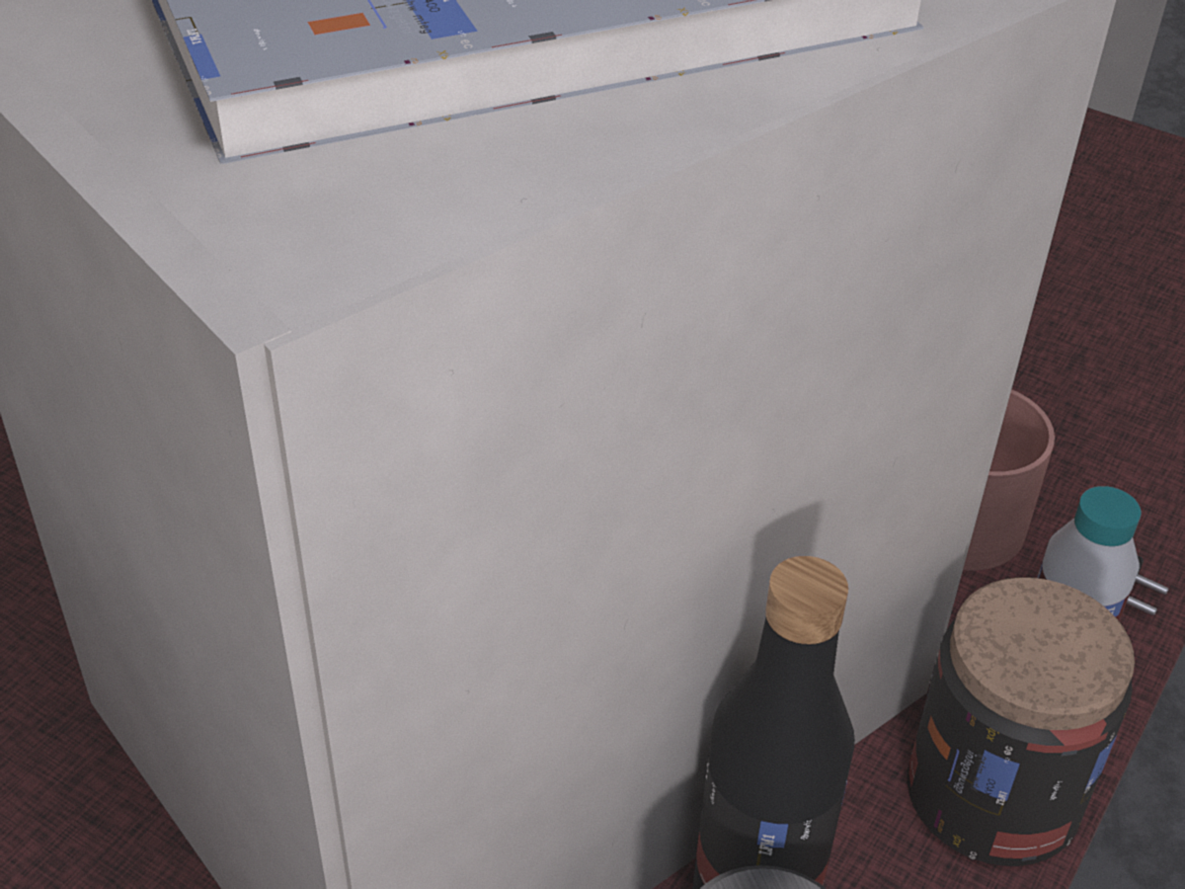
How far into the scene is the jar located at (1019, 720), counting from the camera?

0.707 metres

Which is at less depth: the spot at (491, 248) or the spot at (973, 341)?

the spot at (491, 248)

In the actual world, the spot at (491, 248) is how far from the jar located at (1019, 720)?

0.385 metres

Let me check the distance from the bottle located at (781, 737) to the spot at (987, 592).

0.164 metres

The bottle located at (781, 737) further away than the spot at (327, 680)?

yes

